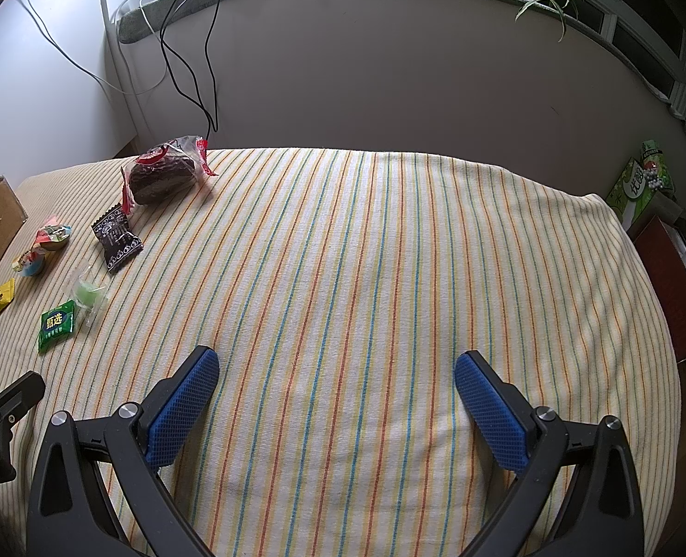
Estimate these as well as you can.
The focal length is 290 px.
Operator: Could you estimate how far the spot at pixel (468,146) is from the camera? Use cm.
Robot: Its depth is about 45.4 cm.
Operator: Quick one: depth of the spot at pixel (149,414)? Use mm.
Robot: Looks like 62 mm.
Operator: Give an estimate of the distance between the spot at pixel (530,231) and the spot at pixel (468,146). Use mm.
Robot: The distance is about 392 mm.
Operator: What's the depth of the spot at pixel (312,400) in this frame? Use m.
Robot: The camera is 0.100 m from the spot at pixel (312,400).
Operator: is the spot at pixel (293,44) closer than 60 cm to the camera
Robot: Yep
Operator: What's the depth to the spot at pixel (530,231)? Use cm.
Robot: Roughly 14.8 cm from the viewpoint.
